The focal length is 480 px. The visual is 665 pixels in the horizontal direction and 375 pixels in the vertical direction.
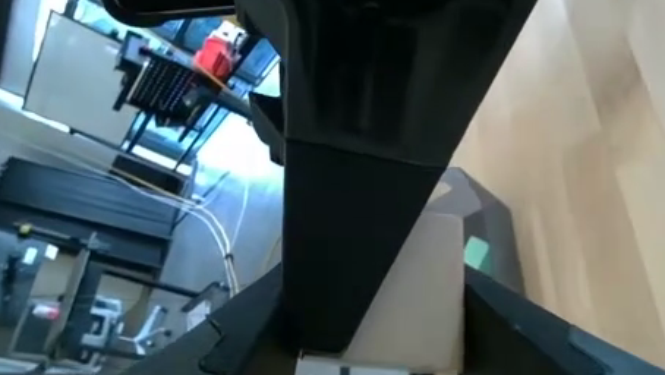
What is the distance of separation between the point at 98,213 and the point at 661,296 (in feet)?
14.434

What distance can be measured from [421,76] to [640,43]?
1.606 feet

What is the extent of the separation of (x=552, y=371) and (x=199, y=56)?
2.639 meters

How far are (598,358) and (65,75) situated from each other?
444.0cm

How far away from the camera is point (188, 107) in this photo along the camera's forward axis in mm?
2486

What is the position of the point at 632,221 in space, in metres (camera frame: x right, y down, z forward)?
(0.256, 0.030, 0.402)

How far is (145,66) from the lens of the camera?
2.292 metres

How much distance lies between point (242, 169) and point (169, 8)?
366.6 cm

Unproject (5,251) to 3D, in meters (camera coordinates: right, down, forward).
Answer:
(-2.598, 0.507, 3.710)

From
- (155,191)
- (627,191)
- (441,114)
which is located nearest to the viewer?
(441,114)

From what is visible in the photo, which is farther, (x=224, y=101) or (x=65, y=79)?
(x=65, y=79)

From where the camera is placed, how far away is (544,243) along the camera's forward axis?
46.6 cm

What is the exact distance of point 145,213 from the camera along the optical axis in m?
4.323

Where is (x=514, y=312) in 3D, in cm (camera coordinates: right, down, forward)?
(3.0, 2.0, 7.6)

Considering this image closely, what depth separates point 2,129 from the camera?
403.2cm

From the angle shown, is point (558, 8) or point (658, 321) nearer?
point (658, 321)

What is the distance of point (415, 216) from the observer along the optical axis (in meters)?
0.079

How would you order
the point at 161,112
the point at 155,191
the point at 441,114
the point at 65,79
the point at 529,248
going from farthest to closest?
1. the point at 155,191
2. the point at 65,79
3. the point at 161,112
4. the point at 529,248
5. the point at 441,114

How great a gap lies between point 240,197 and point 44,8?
2112 mm

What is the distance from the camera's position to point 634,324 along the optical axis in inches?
14.63

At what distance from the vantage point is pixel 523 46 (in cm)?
58.7

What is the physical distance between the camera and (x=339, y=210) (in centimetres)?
7.9

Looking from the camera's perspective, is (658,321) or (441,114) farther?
(658,321)
